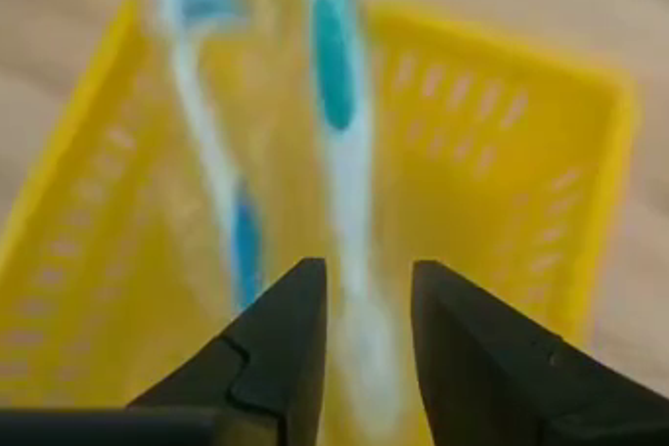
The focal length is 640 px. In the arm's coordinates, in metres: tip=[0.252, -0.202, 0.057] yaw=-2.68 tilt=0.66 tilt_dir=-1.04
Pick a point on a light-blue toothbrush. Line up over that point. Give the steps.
Light-blue toothbrush: pixel (366, 327)
Spot straight below the gripper: (375, 301)
Error right in the picture: about -0.002 m
Error up in the picture: about -0.006 m
Picture right, in the arm's axes = (cos(yaw), sin(yaw)) = (cos(-2.68), sin(-2.68)) = (-0.895, -0.445)
Picture up, in the arm's axes = (-sin(yaw), cos(yaw)) = (0.445, -0.895)
Move = error right * picture right + error up * picture up = -0.002 * (-0.895, -0.445) + (-0.006) * (0.445, -0.895) = (-0.001, 0.006) m
Target = tip + move = (0.252, -0.202) + (-0.001, 0.006) = (0.251, -0.196) m
Length of the move = sqrt((-0.001)^2 + 0.006^2) = 0.006 m
Lined up before the move (within 0.02 m)? 0.006 < 0.02, so yes
